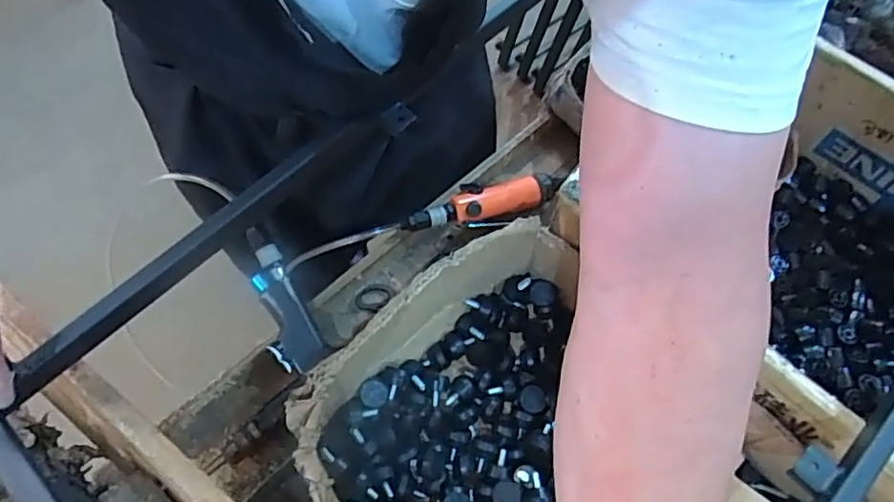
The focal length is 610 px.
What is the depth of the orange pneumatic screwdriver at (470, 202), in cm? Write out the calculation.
Edges: (409, 216), (555, 190)
True size parallel to the image plane ≈ 18.9 cm
Size in pixels = sqrt((555 - 409)^2 + (216 - 190)^2) = 148 px
Depth = focal length * true size / size in pixels = 610 * 18.9 / 148 = 77.9 cm
